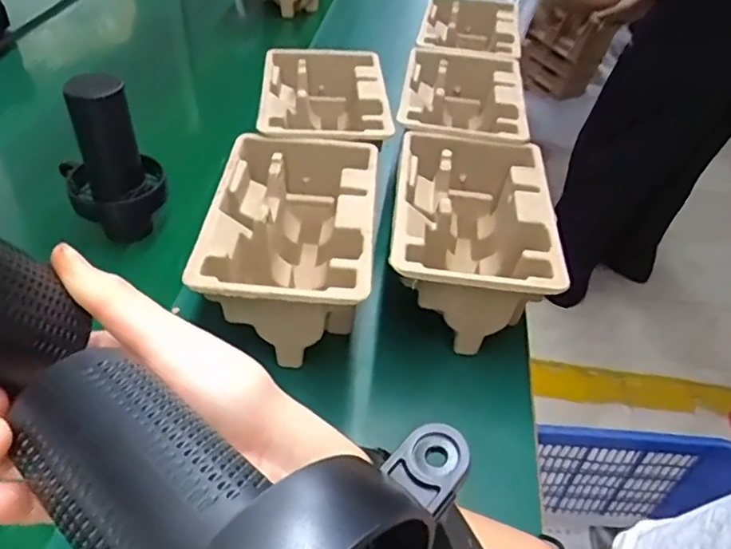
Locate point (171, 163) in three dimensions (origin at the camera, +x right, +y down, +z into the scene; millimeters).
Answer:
(-562, -323, 1719)

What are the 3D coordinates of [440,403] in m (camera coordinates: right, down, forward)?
(0.066, 0.114, 0.523)

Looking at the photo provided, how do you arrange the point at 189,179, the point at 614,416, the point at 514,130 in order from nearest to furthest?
the point at 514,130
the point at 614,416
the point at 189,179

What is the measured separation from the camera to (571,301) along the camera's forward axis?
1687 millimetres

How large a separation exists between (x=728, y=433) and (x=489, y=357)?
1.054 meters

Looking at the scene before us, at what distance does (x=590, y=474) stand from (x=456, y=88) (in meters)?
0.710

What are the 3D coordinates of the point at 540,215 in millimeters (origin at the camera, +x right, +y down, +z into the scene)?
(155, -52, 526)

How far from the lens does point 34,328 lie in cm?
21.3

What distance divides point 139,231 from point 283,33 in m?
0.660

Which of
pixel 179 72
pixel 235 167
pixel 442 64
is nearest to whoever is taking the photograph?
pixel 235 167

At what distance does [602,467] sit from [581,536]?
18.3 cm

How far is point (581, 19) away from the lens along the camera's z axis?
122.8 cm

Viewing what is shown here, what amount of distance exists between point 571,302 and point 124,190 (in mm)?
1370

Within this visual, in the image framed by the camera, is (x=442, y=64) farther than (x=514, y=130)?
Yes

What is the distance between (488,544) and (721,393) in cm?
123.2

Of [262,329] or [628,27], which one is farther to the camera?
[628,27]

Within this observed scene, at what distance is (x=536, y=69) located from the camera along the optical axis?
1.436 metres

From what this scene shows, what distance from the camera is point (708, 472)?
1.005 meters

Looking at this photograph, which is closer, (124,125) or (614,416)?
(124,125)

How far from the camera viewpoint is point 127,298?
0.790 feet

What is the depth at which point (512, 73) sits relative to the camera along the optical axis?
0.717 metres

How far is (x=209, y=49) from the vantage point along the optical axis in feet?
5.534

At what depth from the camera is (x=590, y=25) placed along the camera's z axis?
1.277 meters
